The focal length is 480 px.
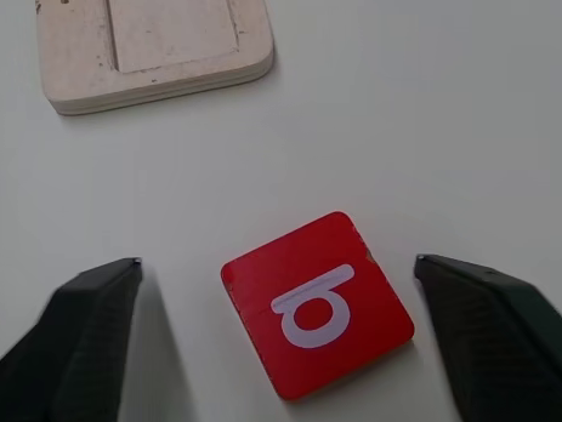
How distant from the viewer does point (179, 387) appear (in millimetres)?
96

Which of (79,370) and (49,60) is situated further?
(49,60)

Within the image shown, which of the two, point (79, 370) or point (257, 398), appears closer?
point (79, 370)

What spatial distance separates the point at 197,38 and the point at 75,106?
0.117 ft

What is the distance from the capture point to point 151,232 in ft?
0.358

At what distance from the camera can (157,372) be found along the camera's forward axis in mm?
97

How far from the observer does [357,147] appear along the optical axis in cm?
12.1

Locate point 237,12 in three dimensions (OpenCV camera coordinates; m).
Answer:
(-0.012, -0.052, 0.128)

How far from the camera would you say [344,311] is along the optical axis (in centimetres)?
9.6

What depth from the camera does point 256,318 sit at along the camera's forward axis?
0.310 ft

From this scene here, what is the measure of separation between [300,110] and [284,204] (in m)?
0.027

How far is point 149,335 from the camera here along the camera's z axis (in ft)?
0.327

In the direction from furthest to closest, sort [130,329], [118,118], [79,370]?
1. [118,118]
2. [130,329]
3. [79,370]

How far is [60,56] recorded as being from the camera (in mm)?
118

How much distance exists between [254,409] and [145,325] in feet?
0.095

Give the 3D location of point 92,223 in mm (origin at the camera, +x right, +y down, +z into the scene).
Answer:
(-44, 3, 109)

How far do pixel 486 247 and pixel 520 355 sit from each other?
0.151ft

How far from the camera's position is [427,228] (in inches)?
4.46

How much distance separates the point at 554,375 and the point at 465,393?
0.80 inches

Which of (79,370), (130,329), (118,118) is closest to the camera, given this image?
(79,370)

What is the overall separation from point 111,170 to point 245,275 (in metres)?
0.045

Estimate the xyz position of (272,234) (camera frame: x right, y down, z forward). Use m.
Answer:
(-0.002, 0.006, 0.111)

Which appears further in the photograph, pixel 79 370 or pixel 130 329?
pixel 130 329
